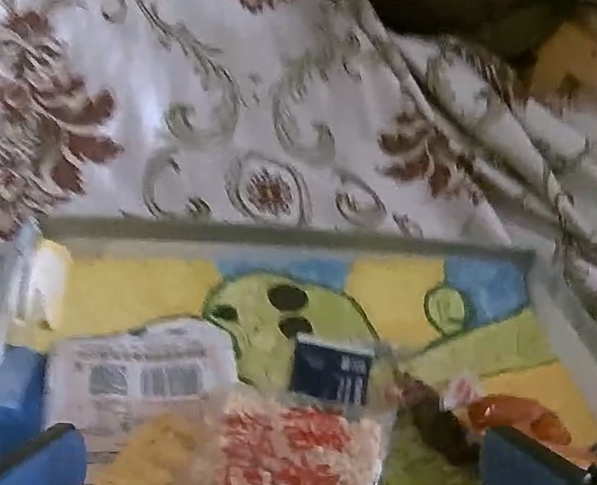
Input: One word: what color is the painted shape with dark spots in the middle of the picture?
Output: Green
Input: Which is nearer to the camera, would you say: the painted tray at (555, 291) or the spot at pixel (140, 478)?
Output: the spot at pixel (140, 478)
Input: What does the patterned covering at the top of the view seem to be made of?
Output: It looks like woven or printed fabric.
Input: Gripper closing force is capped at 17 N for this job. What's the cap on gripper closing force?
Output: The closing force is capped at 17 N.
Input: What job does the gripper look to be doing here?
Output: It seems to be picking or sorting small packaged items in a shallow container.
